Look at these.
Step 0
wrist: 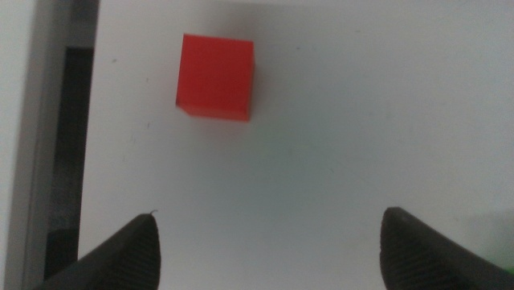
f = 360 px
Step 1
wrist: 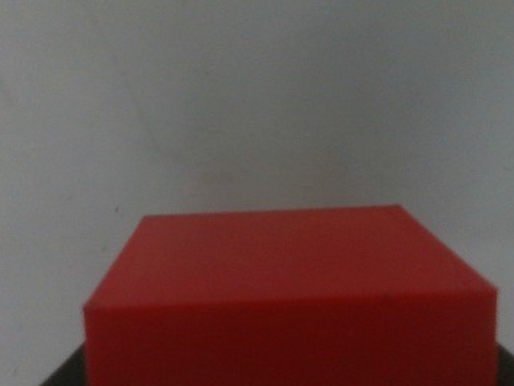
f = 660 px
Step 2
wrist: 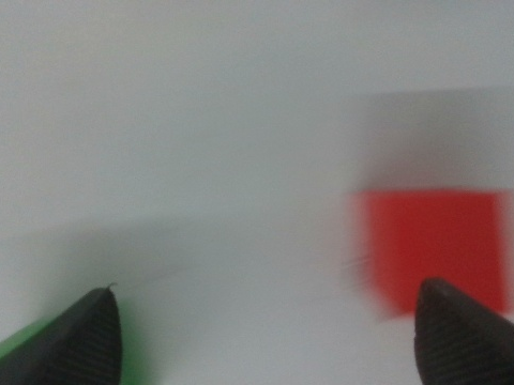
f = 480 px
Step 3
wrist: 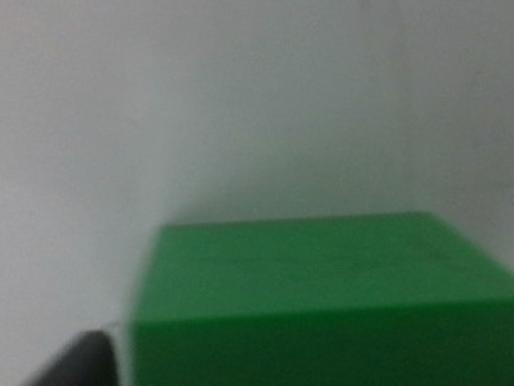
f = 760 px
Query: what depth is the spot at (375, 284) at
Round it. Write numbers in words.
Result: eleven centimetres
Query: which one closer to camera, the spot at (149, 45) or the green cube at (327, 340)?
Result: the green cube at (327, 340)
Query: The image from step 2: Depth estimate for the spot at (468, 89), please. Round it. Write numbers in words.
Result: twenty-four centimetres
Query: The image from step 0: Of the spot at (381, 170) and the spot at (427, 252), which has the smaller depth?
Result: the spot at (427, 252)
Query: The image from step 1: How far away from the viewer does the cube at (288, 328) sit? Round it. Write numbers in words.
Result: nine centimetres
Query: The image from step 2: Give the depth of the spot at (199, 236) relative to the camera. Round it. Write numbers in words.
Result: twenty-four centimetres
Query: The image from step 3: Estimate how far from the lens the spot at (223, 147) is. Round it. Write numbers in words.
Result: fourteen centimetres
